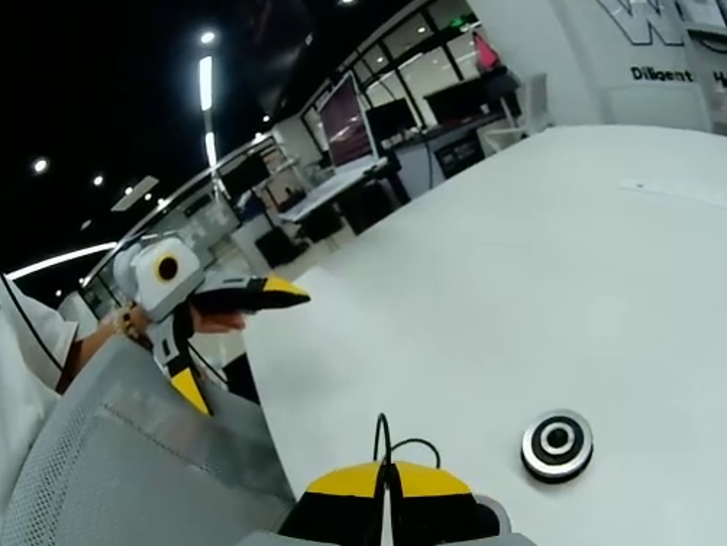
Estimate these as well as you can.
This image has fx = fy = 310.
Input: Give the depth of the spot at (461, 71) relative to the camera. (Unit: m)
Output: 2.98 m
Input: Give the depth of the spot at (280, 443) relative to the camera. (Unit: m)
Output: 0.25 m
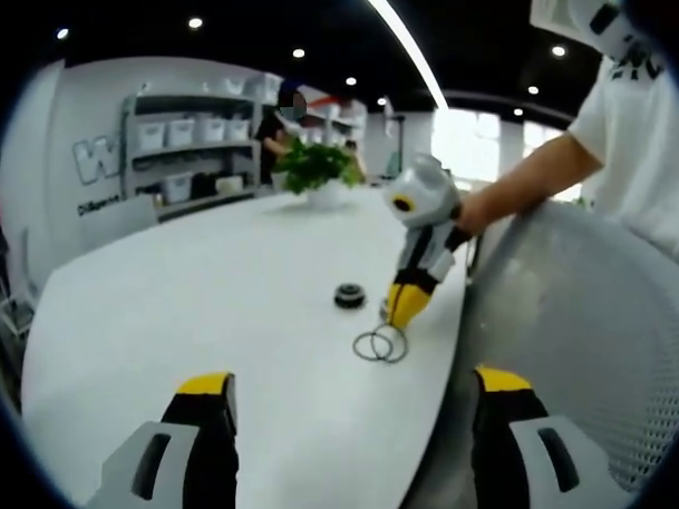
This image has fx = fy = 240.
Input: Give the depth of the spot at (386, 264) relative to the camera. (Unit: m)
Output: 0.46 m
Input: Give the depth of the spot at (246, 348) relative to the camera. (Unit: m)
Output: 0.24 m
